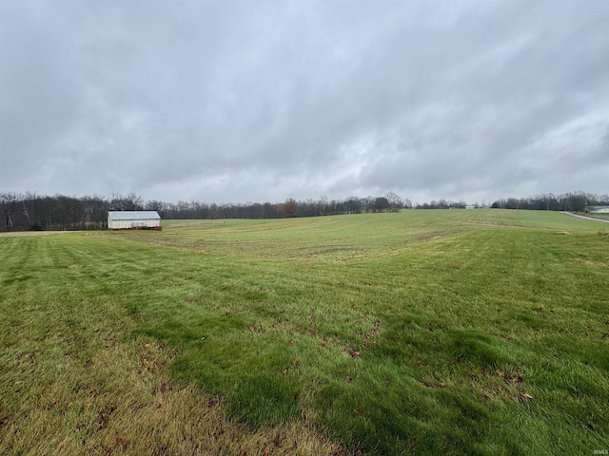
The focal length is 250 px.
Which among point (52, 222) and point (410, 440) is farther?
point (52, 222)

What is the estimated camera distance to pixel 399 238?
2697cm

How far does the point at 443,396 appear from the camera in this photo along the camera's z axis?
320 cm

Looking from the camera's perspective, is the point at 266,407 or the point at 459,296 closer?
the point at 266,407

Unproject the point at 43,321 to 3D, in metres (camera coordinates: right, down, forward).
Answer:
(-5.89, 2.12, 5.60)

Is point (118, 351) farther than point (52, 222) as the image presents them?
No

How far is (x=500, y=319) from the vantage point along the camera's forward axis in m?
5.40

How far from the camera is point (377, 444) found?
8.36 feet

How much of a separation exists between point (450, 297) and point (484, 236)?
54.4 feet

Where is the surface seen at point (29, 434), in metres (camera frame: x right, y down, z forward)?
(-2.88, 2.16, 2.59)

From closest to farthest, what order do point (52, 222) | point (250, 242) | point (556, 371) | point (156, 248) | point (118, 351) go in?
point (556, 371), point (118, 351), point (156, 248), point (250, 242), point (52, 222)

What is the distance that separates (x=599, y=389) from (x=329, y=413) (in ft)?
11.4

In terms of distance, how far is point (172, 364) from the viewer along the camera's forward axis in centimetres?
394

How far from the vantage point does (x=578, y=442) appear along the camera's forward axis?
252 centimetres

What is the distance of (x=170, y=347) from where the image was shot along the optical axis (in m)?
4.48

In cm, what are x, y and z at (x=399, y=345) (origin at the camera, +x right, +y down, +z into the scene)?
(173, 215, 455)

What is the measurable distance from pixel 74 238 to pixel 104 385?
35869mm

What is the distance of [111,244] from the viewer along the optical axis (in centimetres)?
2233

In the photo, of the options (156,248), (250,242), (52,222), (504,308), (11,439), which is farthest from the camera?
(52,222)

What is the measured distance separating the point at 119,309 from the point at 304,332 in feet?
16.2

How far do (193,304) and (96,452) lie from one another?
4479 millimetres

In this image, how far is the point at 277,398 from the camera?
321cm

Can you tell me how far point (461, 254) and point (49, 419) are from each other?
48.7 ft
